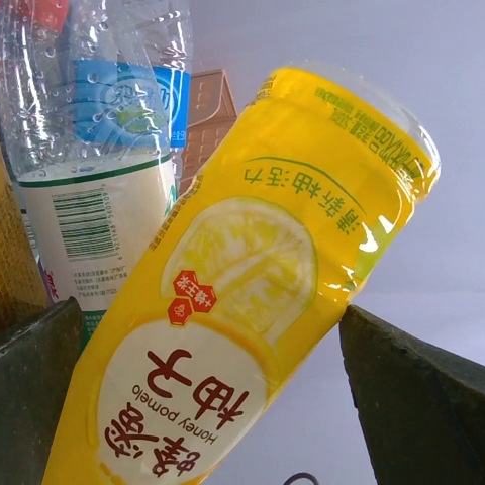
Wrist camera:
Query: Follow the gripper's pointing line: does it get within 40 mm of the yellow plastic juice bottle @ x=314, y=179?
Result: No.
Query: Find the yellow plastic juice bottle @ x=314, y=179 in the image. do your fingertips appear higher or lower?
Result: Lower.
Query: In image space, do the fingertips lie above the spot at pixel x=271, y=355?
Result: Yes.
